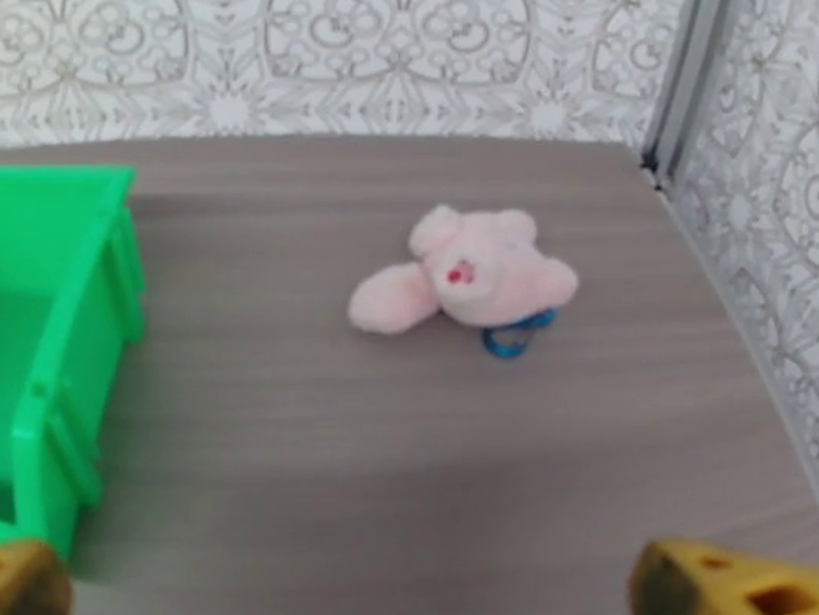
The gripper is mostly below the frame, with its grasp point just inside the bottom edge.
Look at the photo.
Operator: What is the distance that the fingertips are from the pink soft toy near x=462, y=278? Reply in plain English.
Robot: From the end effector fingertips to the pink soft toy near x=462, y=278 it is 212 mm.
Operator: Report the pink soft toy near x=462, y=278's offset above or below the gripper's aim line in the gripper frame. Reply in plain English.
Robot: The up/down move of the end effector in its own frame that lines it up with the pink soft toy near x=462, y=278 is 52 mm down.
